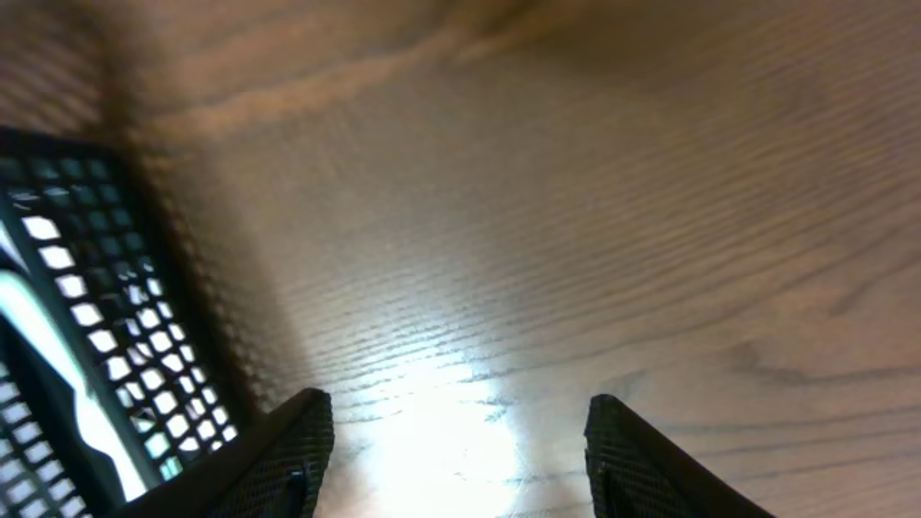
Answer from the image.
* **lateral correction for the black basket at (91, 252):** left
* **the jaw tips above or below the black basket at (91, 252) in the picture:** below
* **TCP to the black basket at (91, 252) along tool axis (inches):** 4
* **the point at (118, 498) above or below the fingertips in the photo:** below
